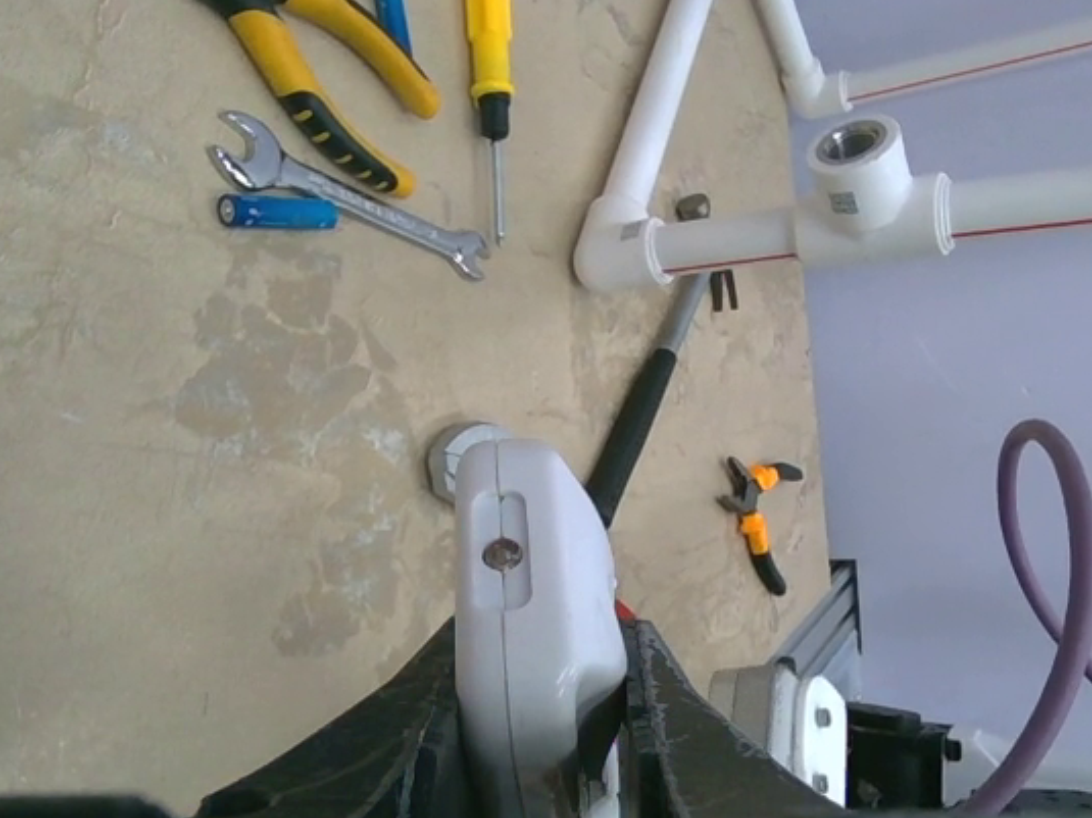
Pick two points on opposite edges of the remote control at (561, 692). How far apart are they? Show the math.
Real size: about 2.0 cm
Opposite edges: (458, 700), (621, 688)
Apparent size = sqrt((621 - 458)^2 + (700 - 688)^2) = 163 px
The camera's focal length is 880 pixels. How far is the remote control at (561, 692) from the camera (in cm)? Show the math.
Distance = focal length * real size / apparent size = 880 * 2.0 / 163 = 10.8 cm
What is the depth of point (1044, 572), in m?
0.79
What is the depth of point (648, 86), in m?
0.50
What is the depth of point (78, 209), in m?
0.24
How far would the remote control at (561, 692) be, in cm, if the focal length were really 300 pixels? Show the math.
Distance = focal length * real size / apparent size = 300 * 2.0 / 163 = 3.7 cm
